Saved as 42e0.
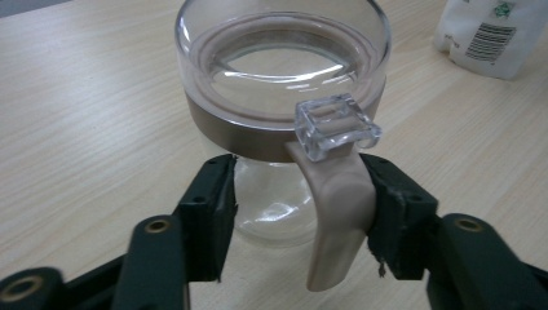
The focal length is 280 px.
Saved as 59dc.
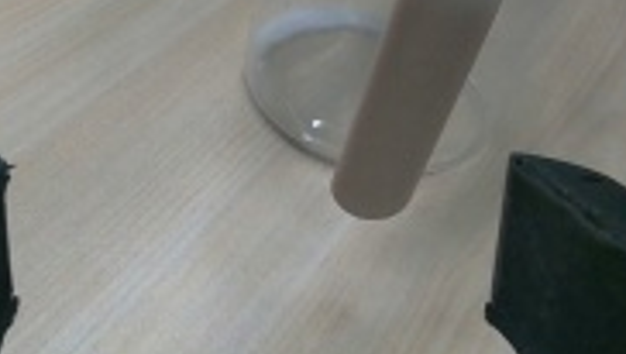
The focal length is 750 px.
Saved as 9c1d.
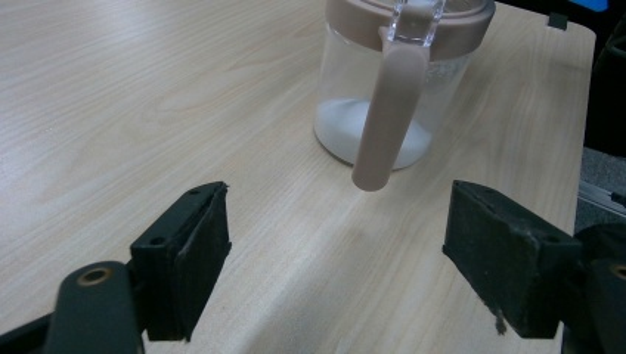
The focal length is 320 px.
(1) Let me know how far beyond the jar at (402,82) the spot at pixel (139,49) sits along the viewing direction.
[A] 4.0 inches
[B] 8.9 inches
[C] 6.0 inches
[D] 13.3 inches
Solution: C
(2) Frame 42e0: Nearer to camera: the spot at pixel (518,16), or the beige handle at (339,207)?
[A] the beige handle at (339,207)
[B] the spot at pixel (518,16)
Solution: A
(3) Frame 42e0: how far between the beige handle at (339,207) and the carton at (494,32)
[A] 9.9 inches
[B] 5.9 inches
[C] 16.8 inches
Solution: A
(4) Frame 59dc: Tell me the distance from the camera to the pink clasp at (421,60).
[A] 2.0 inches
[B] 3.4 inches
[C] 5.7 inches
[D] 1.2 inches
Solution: C
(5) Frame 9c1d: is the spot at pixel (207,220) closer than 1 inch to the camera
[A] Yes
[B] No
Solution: B
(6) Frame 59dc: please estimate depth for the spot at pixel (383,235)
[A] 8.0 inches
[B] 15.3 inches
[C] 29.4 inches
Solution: A
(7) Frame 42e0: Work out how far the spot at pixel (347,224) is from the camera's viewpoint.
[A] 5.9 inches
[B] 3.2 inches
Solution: B
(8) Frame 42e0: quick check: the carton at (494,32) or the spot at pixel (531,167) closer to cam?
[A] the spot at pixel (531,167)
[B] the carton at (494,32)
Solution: A
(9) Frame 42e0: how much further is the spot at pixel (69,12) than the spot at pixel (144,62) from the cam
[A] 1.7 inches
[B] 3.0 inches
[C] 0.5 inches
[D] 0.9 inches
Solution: B
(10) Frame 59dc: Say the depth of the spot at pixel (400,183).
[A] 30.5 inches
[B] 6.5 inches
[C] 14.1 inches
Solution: B
